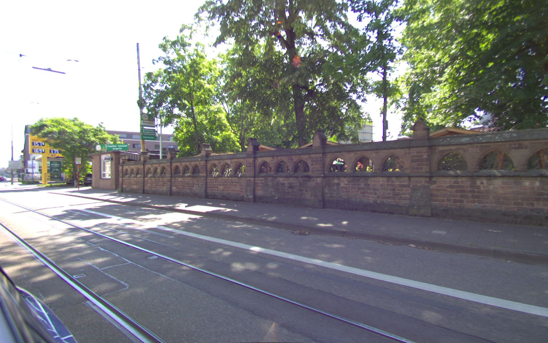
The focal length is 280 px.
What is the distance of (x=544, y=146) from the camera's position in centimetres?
669

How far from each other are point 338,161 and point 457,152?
11.8 ft

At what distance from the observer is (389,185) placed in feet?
29.2

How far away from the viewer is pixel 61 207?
14.7 metres

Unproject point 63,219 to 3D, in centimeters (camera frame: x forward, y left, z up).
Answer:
(997, 722, -166)

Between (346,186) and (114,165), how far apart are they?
22.9 metres

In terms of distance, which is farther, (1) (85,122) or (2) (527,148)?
(1) (85,122)

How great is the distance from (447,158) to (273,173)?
6.34m

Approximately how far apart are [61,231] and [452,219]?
1051cm

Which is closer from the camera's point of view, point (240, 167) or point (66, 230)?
point (66, 230)

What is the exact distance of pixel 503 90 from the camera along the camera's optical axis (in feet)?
34.7

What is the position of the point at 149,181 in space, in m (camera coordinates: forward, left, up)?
(18.98, 7.99, -0.74)

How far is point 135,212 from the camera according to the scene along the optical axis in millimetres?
12067

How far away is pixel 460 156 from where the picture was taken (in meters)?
7.92

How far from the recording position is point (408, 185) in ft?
28.1

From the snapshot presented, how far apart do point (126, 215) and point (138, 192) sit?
9.11 meters

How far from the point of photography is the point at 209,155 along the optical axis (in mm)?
15225

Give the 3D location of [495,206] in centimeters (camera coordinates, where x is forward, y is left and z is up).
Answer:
(721, -571, -88)

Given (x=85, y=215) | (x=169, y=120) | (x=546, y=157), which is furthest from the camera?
(x=169, y=120)

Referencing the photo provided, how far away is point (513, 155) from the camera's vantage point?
278 inches

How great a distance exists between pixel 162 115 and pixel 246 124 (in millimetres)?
17762

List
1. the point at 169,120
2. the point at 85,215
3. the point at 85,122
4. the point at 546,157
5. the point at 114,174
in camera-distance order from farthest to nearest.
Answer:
the point at 85,122 > the point at 114,174 > the point at 169,120 > the point at 85,215 > the point at 546,157

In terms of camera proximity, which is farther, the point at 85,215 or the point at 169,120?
the point at 169,120
